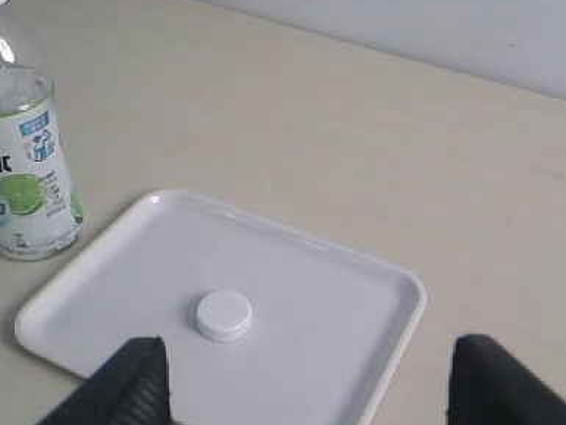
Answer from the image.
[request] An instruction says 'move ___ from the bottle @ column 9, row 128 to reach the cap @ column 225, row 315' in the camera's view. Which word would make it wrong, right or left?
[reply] left
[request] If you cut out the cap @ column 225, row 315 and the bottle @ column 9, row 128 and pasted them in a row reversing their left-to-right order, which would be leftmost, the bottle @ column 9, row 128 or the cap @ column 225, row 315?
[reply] the cap
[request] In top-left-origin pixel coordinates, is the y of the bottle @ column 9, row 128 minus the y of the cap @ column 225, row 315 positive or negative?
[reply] negative
